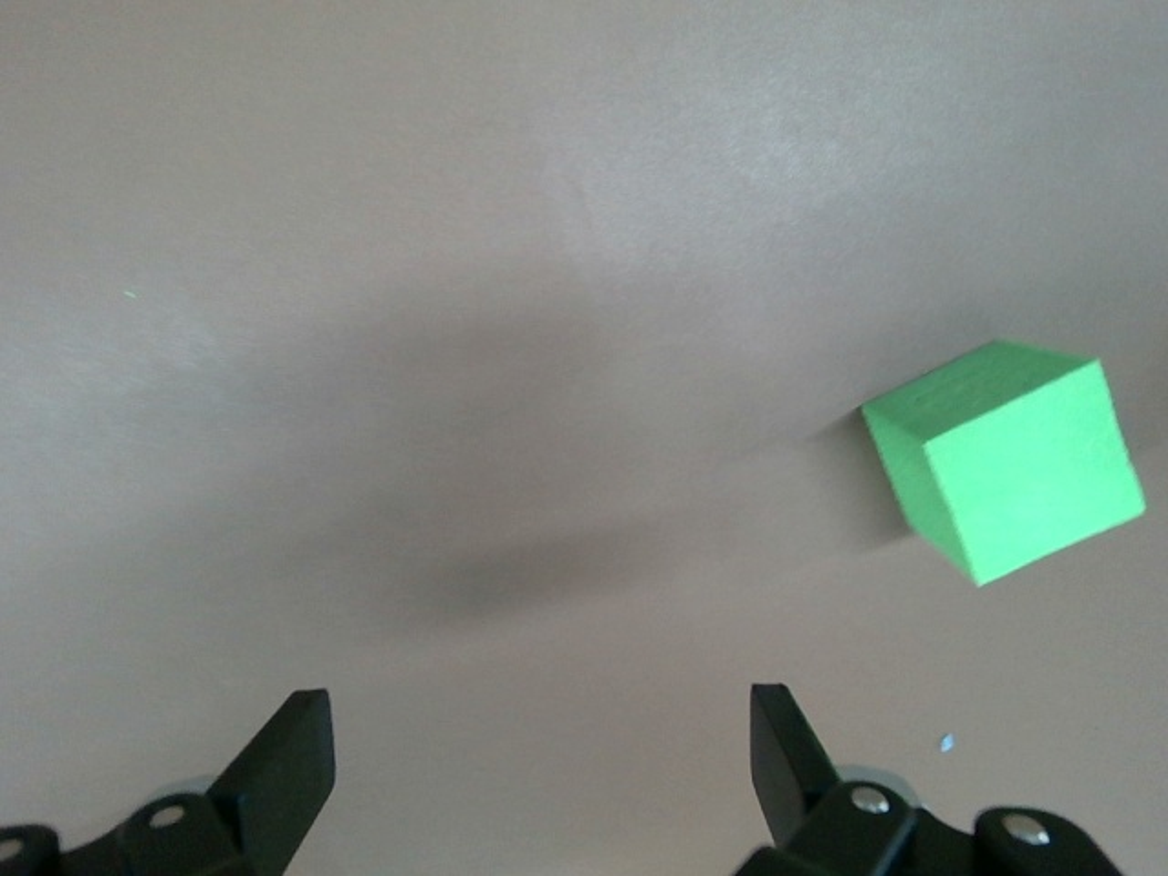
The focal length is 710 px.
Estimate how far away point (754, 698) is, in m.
0.14
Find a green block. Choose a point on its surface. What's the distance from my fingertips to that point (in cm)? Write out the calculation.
Where the fingertips would meet: pixel (541, 698), depth ≈ 16.4 cm
Green block: pixel (1004, 451), depth ≈ 23.8 cm
Ahead = object depth - fingertip depth = 23.8 - 16.4 = 7.4 cm
Right of the fingertips ≈ 15.2 cm
Down from the fingertips ≈ -5.6 cm
Straight-line distance = sqrt(ahead^2 + right^2 + down^2) = sqrt(7.4^2 + 15.2^2 + (-5.6)^2) = 17.8 cm
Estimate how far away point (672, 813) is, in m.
0.34
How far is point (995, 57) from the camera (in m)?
0.26
